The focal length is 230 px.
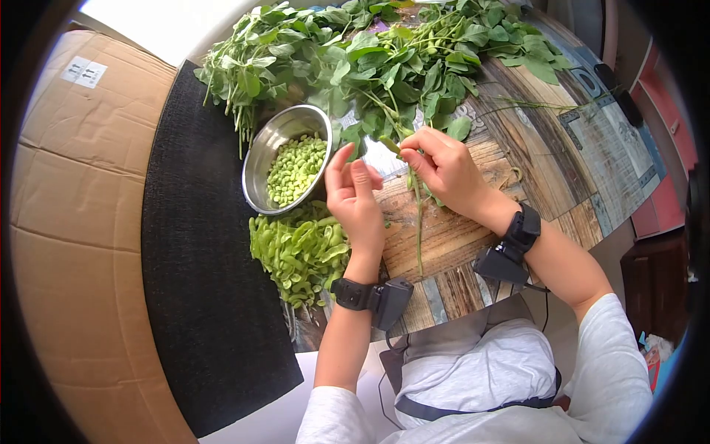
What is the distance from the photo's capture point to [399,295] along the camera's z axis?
254 millimetres

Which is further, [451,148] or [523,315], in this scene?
[523,315]

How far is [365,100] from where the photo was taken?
0.36 metres

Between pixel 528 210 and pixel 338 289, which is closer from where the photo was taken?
pixel 528 210

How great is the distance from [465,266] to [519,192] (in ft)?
0.43

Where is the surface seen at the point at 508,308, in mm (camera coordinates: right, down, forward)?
(303, 179, 359)

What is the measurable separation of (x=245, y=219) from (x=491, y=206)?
1.239 feet

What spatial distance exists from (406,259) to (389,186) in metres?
0.11

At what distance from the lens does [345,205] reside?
0.804 ft

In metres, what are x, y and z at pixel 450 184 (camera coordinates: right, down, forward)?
(0.093, -0.036, 0.213)

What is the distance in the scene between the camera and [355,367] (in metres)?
0.28

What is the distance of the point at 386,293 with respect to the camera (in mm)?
258

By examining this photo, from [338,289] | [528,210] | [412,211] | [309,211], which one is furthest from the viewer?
[309,211]

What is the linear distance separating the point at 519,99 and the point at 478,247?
10.28 inches

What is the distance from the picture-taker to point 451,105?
304mm

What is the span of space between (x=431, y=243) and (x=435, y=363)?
231 mm

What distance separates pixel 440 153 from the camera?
204 millimetres

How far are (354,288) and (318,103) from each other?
345mm

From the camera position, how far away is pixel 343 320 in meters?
0.27

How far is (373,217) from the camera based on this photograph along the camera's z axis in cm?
24.6

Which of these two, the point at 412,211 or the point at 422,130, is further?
the point at 412,211

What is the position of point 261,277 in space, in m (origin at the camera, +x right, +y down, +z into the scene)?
(-0.164, 0.097, 0.356)

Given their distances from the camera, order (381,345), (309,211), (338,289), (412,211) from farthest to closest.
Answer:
(381,345) → (309,211) → (412,211) → (338,289)
